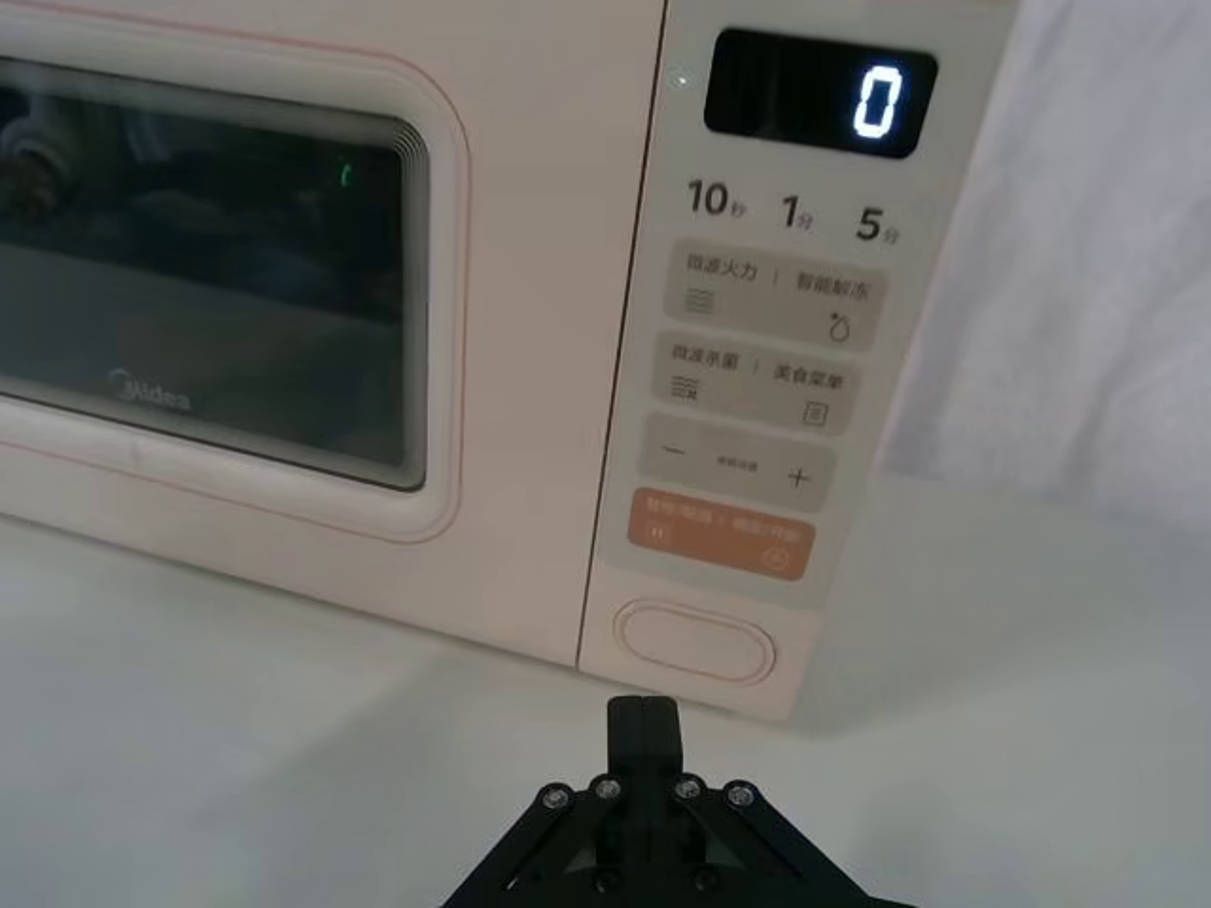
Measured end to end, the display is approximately 52 millimeters.
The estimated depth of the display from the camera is 179 millimeters.
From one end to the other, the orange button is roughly 58 millimeters.
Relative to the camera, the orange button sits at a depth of 240 millimeters.
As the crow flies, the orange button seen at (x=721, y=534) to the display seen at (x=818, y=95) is 128 millimeters.
